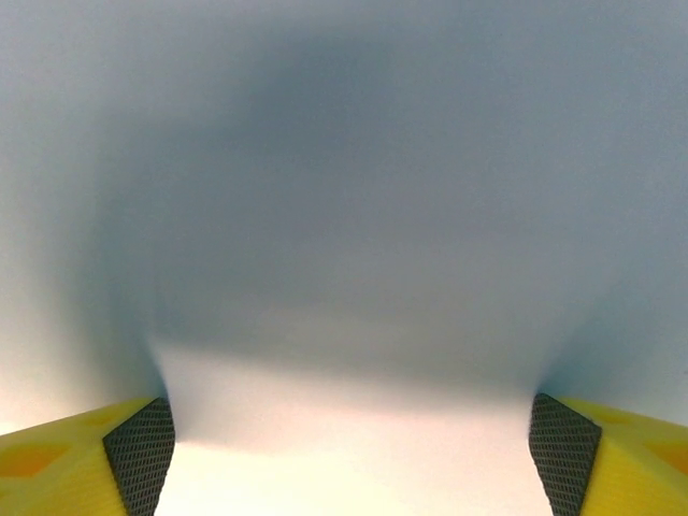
Please compute the straight-line distance between the spot at pixel (141, 156) and the spot at pixel (109, 472). (in centimetres)
I'd say 5.5 cm.

I'd like the distance from the camera to the spot at pixel (141, 156). (in centimetres)
Estimated at 7.6 cm.

What distance separates the spot at pixel (33, 472) from the camera, in centimetres?
About 6.4 cm.

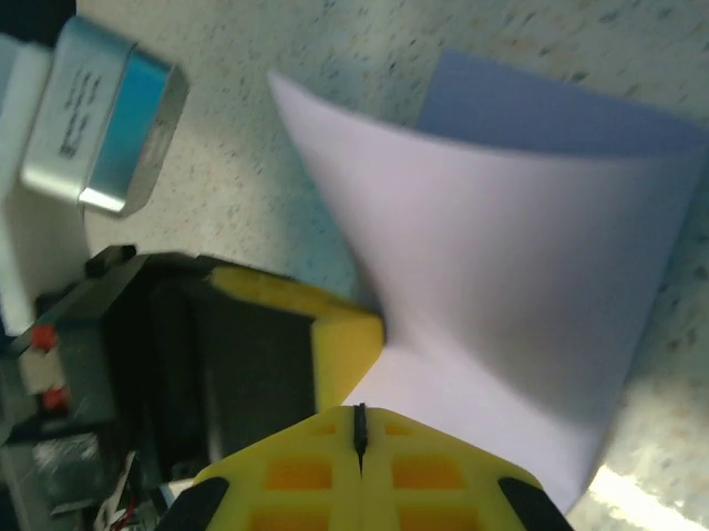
Please compute the straight-line distance between the spot at pixel (543, 310) and the spot at pixel (29, 134). (in centimetres)
I'd say 13.3 cm.

I'd like the distance from the camera to the spot at pixel (192, 461). (in centimetres)
Estimated at 13.3 cm.

What distance separates the spot at pixel (139, 20) from the camera, in centimetres?
About 35.0 cm.

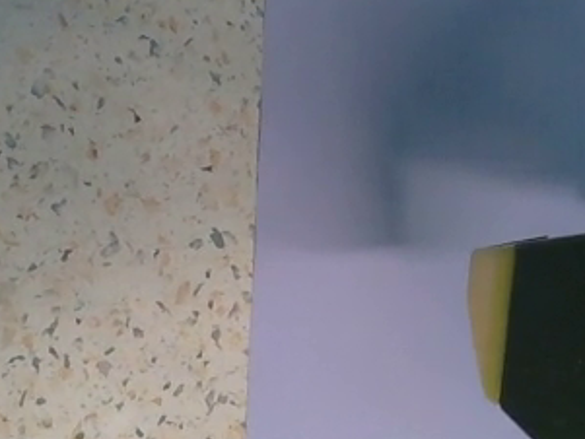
Please compute the straight-line distance between the spot at pixel (344, 33) and the spot at pixel (504, 428). (in centimetres)
I'd say 13.9 cm.

I'd like the distance from the camera to the spot at pixel (284, 171). (in centimetres)
Estimated at 18.5 cm.

What distance separates the spot at pixel (271, 424) from the camera, in centimetres?
About 18.6 cm.

